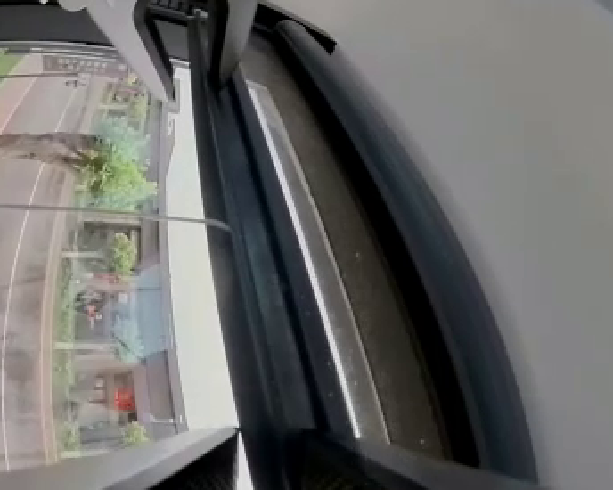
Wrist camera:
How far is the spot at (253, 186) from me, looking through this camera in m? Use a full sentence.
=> The scene depth at the spot at (253, 186) is 0.137 m.
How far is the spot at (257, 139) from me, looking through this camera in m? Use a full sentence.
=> The scene depth at the spot at (257, 139) is 0.148 m.
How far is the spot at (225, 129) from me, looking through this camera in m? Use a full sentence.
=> The scene depth at the spot at (225, 129) is 0.152 m.
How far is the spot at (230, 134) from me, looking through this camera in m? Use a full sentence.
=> The scene depth at the spot at (230, 134) is 0.151 m.
